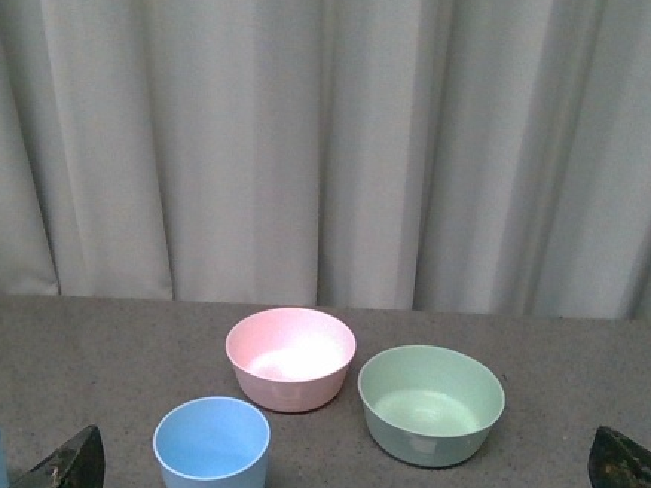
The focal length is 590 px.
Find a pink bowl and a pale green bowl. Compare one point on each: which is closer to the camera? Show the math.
Pink bowl: pixel (290, 354), depth: about 60.8 cm
Pale green bowl: pixel (431, 399), depth: about 54.4 cm
Depths: 54.4 < 60.8
Answer: pale green bowl
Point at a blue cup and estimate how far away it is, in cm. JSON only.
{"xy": [211, 442], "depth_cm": 44.0}
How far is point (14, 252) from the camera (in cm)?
69.6
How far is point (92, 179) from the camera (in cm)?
63.3
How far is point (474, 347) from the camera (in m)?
0.63
